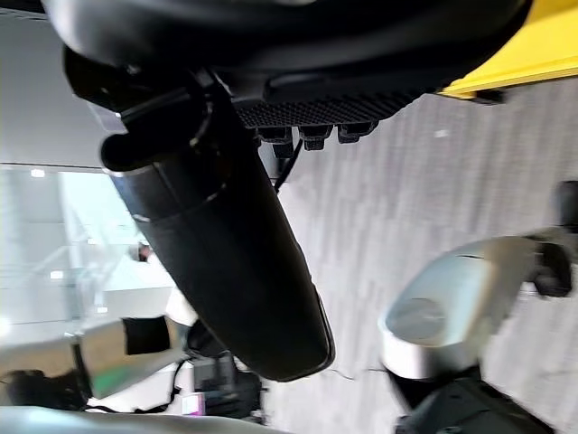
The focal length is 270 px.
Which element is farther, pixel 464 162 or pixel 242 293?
pixel 464 162

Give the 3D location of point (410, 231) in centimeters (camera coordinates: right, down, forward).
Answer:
(48.7, 2.1, 108.7)

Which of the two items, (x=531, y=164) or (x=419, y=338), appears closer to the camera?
(x=419, y=338)

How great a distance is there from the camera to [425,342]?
253 mm

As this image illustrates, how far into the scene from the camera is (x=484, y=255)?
31.0 cm

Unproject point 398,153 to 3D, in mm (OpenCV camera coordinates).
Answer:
(467, -307, 1154)

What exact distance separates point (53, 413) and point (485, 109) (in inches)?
42.50

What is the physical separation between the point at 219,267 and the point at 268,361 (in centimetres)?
3.6

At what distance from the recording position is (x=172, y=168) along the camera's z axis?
0.051m

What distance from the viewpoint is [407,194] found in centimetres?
109.8

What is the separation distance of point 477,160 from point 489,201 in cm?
13.0

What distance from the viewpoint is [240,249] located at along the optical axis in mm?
63

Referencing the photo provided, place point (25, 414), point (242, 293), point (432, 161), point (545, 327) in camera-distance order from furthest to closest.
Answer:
point (432, 161), point (545, 327), point (25, 414), point (242, 293)

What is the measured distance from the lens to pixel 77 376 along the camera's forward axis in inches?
11.62

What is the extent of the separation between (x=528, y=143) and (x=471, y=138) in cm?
15.8

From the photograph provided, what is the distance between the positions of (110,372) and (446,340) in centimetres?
35.8

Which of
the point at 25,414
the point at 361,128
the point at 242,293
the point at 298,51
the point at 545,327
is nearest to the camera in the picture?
the point at 298,51

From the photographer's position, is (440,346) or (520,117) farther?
(520,117)

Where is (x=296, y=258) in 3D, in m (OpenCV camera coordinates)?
(0.002, 0.009, 0.076)

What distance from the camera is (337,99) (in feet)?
0.221

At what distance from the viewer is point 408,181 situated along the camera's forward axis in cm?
109.8

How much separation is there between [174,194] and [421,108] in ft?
3.924

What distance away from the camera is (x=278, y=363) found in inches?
3.22
